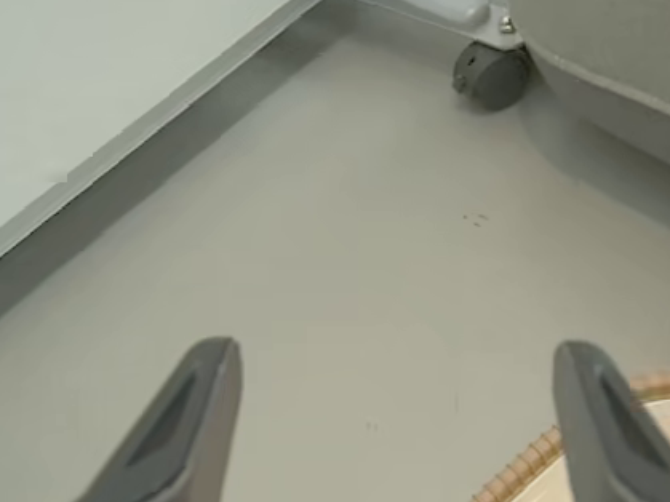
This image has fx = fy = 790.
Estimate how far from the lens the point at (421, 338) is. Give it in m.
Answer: About 0.540 m
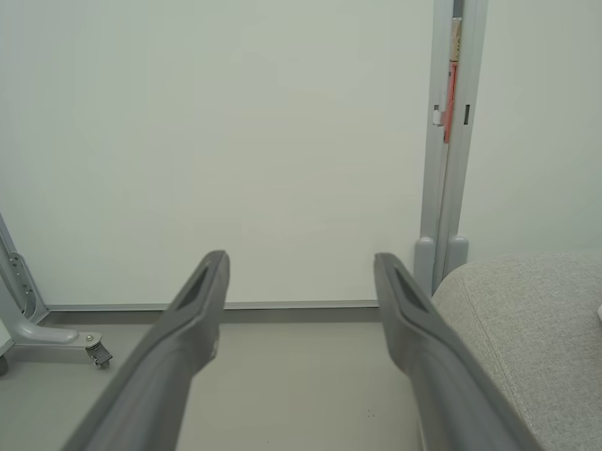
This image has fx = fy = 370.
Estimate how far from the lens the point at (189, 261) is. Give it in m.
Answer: About 0.828 m
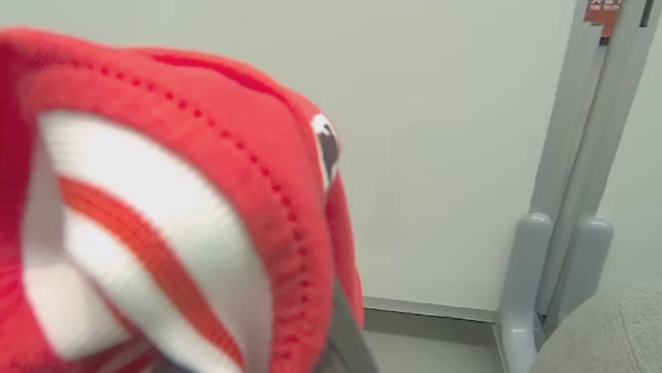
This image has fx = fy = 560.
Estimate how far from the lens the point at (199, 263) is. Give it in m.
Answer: About 0.068 m
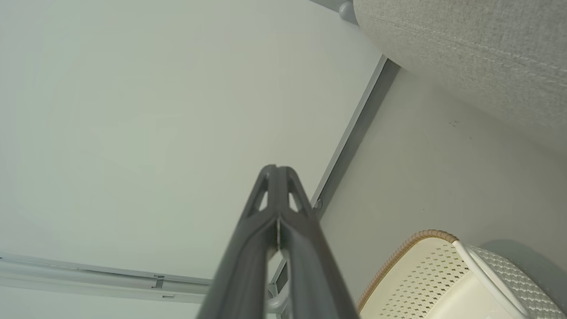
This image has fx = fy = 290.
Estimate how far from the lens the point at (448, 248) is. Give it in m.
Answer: About 0.447 m
